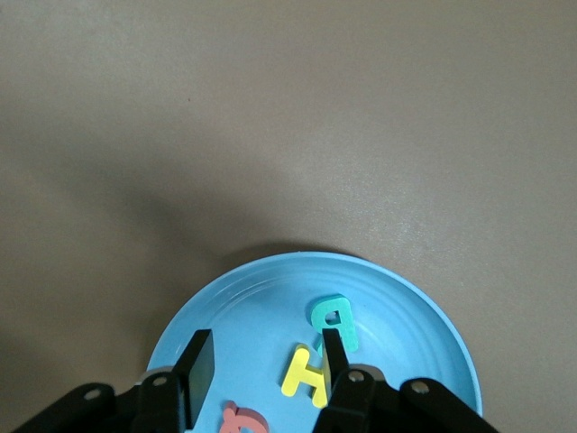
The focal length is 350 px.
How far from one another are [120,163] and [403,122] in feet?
0.58

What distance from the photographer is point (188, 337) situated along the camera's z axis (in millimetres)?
206

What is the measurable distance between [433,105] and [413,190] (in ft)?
0.18

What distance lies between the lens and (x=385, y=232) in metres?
0.22

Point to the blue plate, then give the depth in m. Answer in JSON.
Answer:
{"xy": [270, 298], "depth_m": 0.212}

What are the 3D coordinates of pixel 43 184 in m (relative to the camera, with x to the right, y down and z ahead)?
(-0.155, -0.021, 0.217)

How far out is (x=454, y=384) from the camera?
0.675 feet

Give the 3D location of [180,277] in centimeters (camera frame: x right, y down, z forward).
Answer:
(-6.9, 3.7, 21.8)

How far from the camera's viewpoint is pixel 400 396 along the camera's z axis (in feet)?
0.35

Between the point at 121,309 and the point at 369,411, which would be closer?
the point at 369,411

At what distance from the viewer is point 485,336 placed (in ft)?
0.72

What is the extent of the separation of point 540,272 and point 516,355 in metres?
0.06

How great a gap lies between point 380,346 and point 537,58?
7.90 inches

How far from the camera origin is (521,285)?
0.713ft

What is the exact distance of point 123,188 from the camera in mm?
216

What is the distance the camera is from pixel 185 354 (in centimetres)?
13.2
